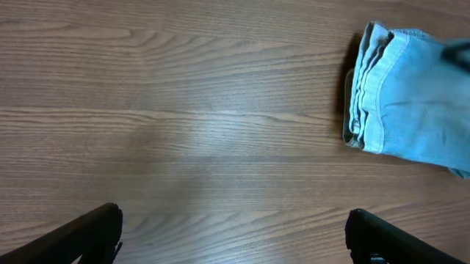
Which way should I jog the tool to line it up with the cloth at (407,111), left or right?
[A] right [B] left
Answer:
[A]
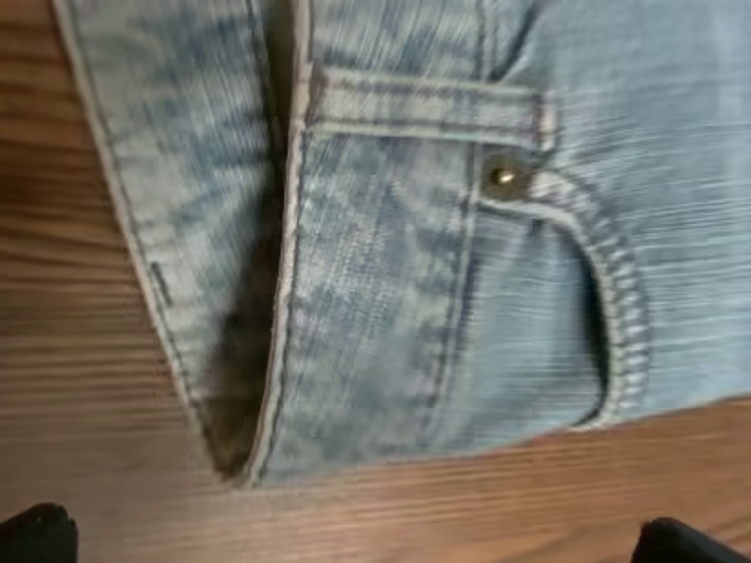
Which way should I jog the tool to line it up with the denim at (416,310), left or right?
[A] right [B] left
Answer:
[A]
